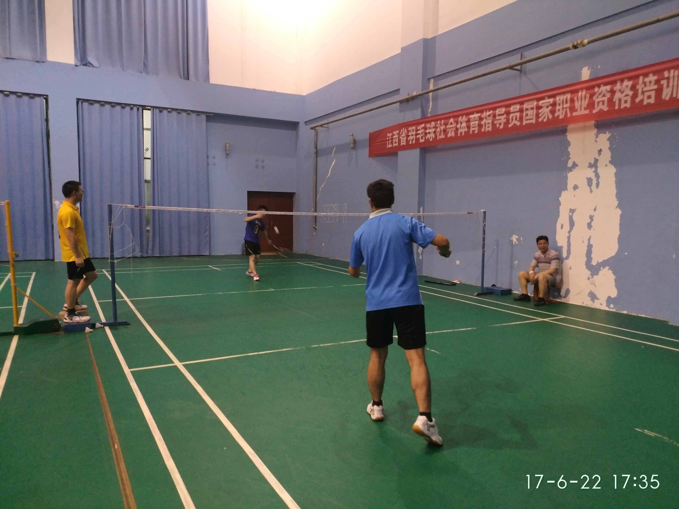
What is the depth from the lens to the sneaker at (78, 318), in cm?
650.2
